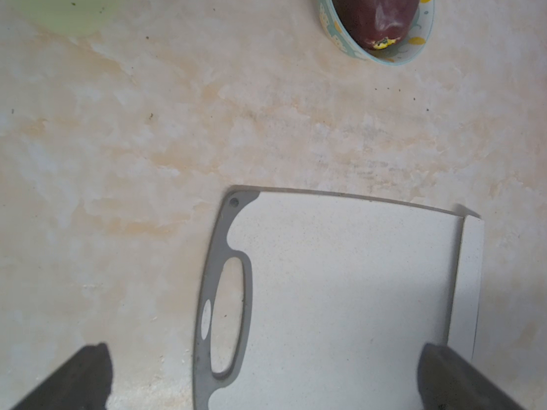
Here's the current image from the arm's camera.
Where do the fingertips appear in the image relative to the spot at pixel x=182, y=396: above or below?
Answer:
above
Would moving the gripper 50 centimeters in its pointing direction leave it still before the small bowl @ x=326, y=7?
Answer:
nope
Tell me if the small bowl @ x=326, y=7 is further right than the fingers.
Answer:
yep
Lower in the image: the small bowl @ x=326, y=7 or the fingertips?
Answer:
the fingertips
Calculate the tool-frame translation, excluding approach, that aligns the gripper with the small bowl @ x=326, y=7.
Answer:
right by 6.0 centimeters / up by 7.1 centimeters
